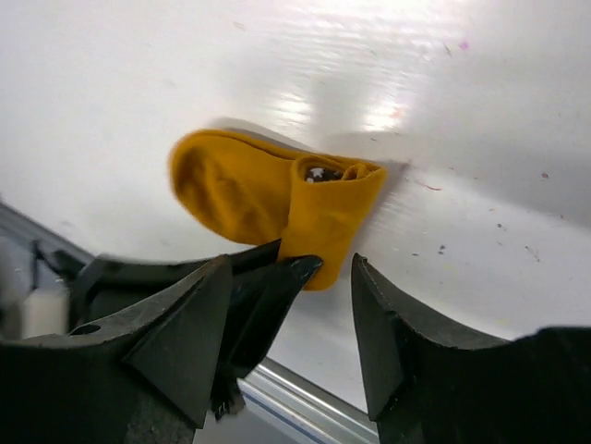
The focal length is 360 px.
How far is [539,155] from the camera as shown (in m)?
0.157

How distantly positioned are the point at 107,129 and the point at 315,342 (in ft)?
0.859

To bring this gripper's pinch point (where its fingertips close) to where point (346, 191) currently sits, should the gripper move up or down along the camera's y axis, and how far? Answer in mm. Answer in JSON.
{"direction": "up", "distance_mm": 33}

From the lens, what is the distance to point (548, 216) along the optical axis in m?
0.166

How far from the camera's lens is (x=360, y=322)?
0.404 feet

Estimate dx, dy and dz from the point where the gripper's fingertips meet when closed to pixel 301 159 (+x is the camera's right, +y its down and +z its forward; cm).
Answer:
(0.4, -5.2, 5.4)

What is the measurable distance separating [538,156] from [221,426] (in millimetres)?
505

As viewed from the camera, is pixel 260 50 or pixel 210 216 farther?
pixel 210 216

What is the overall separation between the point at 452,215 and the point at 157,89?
8.74 inches

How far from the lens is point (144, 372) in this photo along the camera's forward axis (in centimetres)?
7.1

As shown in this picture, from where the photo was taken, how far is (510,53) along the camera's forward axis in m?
0.147

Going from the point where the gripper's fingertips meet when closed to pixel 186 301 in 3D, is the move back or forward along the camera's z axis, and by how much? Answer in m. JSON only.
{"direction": "back", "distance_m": 0.054}

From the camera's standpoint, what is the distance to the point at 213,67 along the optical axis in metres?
0.231

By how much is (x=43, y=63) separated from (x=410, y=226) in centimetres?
35.7

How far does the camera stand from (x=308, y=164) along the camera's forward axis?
0.675ft

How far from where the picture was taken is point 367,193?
184mm

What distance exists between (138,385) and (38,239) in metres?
0.598

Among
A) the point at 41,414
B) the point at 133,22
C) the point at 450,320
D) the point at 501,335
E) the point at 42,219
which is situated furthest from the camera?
the point at 42,219

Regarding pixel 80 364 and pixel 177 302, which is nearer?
pixel 80 364

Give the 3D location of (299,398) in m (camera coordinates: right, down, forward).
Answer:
(-0.003, 0.173, 0.351)

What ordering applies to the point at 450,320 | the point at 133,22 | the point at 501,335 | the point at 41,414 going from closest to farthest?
the point at 41,414
the point at 450,320
the point at 501,335
the point at 133,22

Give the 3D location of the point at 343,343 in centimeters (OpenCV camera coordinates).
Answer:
(3.2, 9.6, 28.2)

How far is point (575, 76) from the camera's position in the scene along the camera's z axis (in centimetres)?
13.9

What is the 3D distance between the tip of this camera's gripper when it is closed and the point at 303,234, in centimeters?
5.3

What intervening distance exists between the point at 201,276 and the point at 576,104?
0.517 feet

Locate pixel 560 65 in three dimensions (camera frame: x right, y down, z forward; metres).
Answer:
(0.100, -0.060, 0.140)
